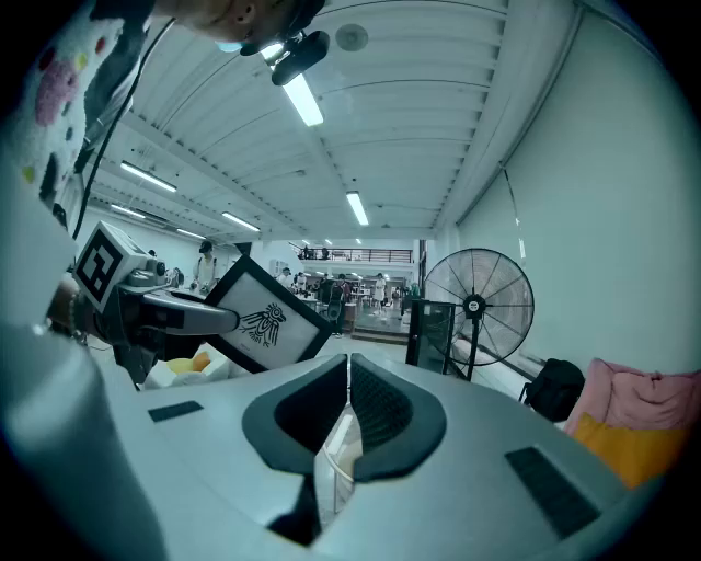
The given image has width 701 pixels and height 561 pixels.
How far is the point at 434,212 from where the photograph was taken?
3.188m

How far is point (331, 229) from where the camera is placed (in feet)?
14.946

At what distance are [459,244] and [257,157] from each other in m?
3.724

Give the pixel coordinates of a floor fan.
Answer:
(478, 302)

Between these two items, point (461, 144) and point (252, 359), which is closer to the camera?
point (252, 359)

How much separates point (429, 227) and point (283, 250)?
14.353 ft

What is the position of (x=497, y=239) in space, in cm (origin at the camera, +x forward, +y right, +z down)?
(157.8, 174.6, -43.6)

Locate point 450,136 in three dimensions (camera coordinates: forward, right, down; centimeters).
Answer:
(139.3, 113.7, -159.6)

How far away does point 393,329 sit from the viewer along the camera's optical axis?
13.058 feet

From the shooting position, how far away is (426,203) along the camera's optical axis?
2929mm

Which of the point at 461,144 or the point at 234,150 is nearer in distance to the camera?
the point at 461,144

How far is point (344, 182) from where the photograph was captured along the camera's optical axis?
2.577 metres

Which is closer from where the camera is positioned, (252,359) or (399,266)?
(252,359)

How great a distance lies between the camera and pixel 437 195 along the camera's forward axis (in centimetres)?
261.5

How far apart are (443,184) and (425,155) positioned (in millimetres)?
748

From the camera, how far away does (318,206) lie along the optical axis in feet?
11.328

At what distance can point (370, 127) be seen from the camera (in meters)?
1.481

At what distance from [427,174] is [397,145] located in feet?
2.442
